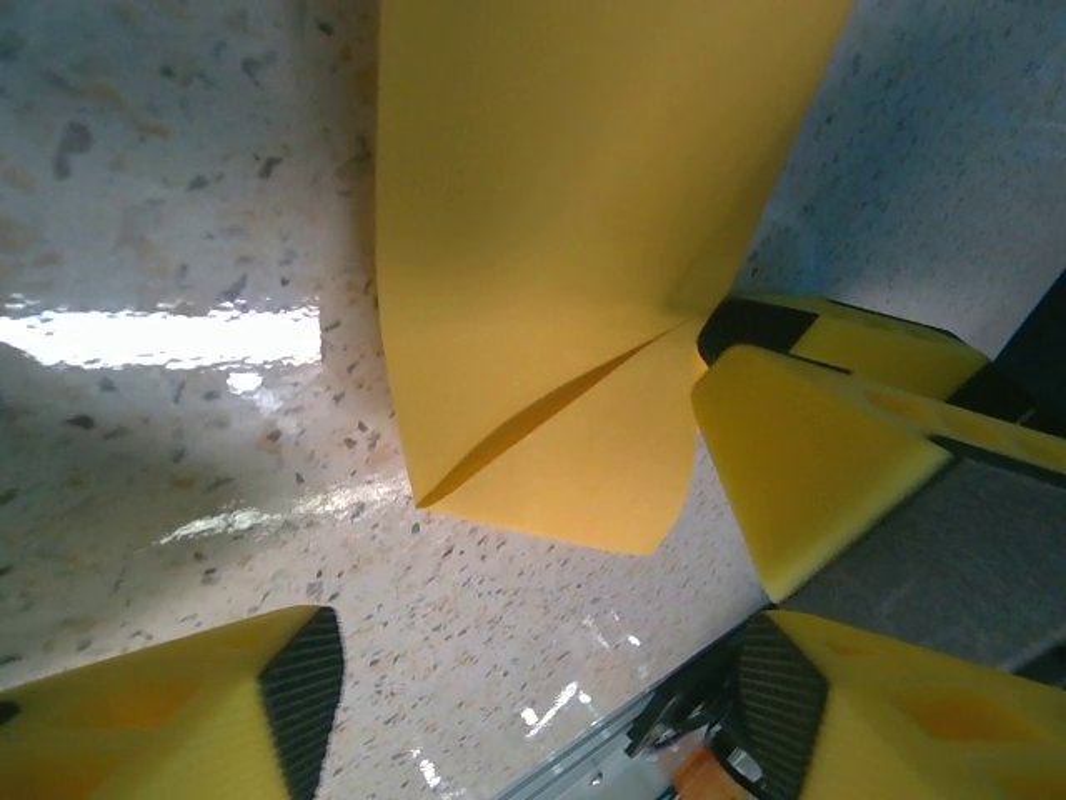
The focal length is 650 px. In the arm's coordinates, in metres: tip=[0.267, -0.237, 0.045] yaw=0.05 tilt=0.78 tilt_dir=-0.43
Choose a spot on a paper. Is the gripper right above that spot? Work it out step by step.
Paper: at (567, 250)
Spot straight below the gripper: (408, 488)
Offset right in the image ≈ 0.035 m
Offset up in the image ≈ 0.033 m
Image right, in the arm's axes = (cos(yaw), sin(yaw)) = (cos(0.05), sin(0.05)) = (0.999, 0.050)
Image up, in the arm's axes = (-sin(yaw), cos(yaw)) = (-0.050, 0.999)
Move = offset right * image right + offset up * image up = 0.035 * (0.999, 0.050) + 0.033 * (-0.050, 0.999) = (0.033, 0.035) m
New position = tip + move = (0.267, -0.237) + (0.033, 0.035) = (0.300, -0.202) m
Distance to move = sqrt(0.033^2 + 0.035^2) = 0.048 m
Lined up (within 0.02 m)? 0.048 >= 0.02, so no
